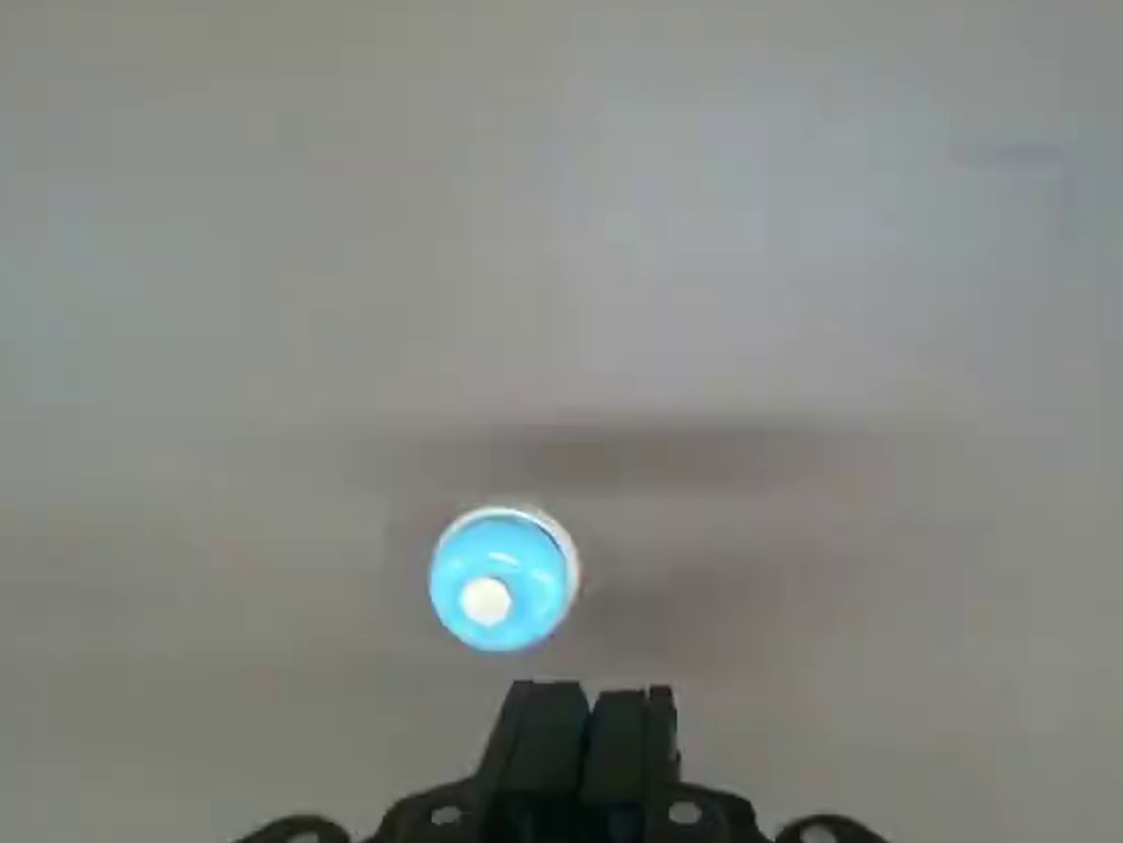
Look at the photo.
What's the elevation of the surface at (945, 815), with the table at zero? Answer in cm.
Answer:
Approx. 0.0 centimetres
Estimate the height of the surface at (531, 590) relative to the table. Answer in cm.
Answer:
Approx. 2.8 centimetres
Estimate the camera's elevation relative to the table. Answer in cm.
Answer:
Approx. 33.6 centimetres
